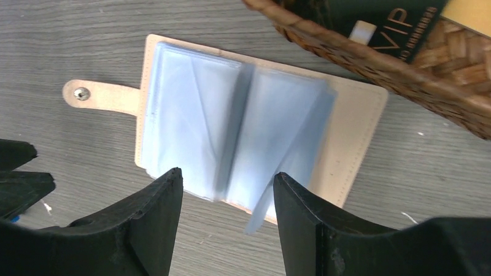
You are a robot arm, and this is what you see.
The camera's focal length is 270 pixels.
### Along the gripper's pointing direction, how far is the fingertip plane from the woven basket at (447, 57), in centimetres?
3.6 centimetres

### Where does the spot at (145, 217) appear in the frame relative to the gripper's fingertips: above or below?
below

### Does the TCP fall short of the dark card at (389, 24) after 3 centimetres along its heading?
yep

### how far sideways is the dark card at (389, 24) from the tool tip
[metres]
right by 0.076 metres

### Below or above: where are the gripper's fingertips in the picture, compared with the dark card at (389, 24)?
below

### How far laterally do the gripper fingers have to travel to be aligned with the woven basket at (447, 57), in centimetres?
right by 11.0 centimetres

